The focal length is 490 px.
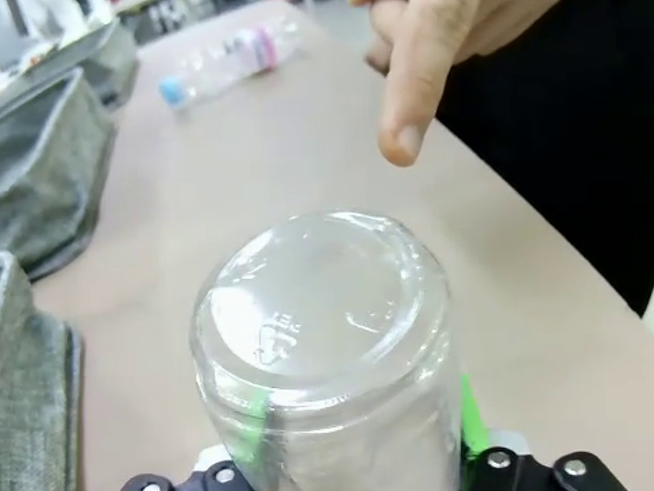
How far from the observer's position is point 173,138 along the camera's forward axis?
1.546ft

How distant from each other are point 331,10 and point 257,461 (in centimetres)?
451.6

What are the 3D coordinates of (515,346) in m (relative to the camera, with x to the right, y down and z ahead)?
(0.081, 0.043, 0.198)

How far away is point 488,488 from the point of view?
3.64 inches

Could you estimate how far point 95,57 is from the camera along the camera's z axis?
1.886 ft

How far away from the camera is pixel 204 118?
0.489m

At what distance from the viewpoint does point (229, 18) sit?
887 millimetres

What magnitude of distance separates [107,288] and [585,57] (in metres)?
0.391

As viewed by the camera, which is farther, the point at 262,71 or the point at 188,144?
the point at 262,71

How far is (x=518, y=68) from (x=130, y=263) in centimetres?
32.9

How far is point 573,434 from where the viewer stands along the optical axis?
160mm

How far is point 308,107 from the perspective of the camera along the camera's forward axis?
43.7 cm

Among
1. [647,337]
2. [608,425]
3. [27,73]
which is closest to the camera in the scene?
[608,425]

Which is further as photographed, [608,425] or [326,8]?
[326,8]

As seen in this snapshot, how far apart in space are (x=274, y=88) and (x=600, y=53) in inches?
12.47

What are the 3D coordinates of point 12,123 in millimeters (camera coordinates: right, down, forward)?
(-391, -157, 516)

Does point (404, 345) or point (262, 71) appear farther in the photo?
point (262, 71)

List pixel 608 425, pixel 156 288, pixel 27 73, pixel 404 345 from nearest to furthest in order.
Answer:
pixel 404 345
pixel 608 425
pixel 156 288
pixel 27 73

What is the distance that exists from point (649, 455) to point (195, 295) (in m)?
0.243

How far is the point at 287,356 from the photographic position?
90 mm

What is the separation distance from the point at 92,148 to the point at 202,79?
0.469 feet

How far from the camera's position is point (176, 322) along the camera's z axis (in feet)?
0.870

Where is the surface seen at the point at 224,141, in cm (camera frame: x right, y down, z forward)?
(-9.1, -9.3, 42.8)
